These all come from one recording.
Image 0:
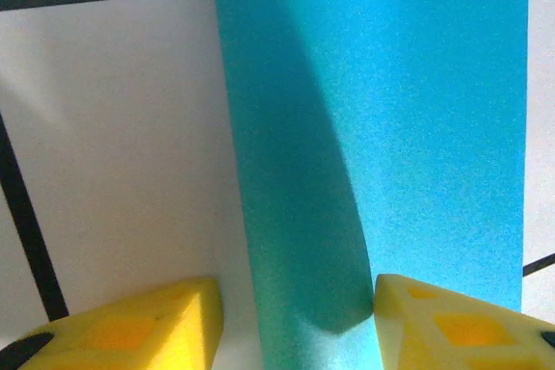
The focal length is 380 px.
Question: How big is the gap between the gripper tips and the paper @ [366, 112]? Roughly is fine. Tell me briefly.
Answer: 48 mm away.

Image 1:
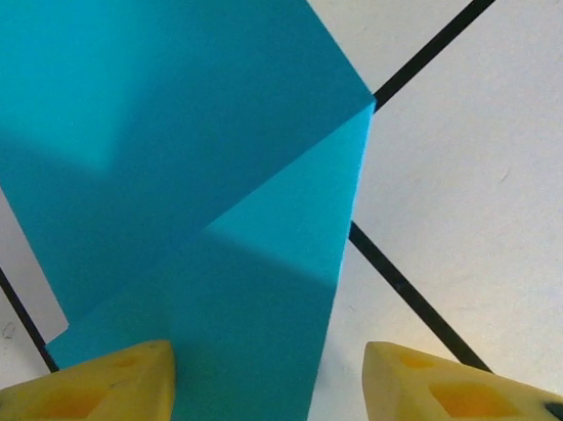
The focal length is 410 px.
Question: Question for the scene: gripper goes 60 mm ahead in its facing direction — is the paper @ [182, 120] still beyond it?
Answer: no

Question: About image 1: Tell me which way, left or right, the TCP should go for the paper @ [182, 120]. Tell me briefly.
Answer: My answer: left.

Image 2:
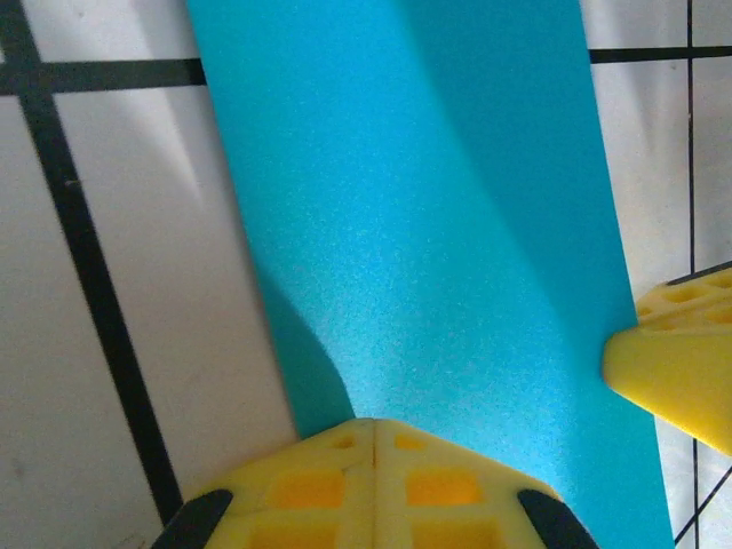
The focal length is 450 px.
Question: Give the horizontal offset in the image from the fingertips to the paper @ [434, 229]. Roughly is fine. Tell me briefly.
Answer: My estimate is 14 mm right.

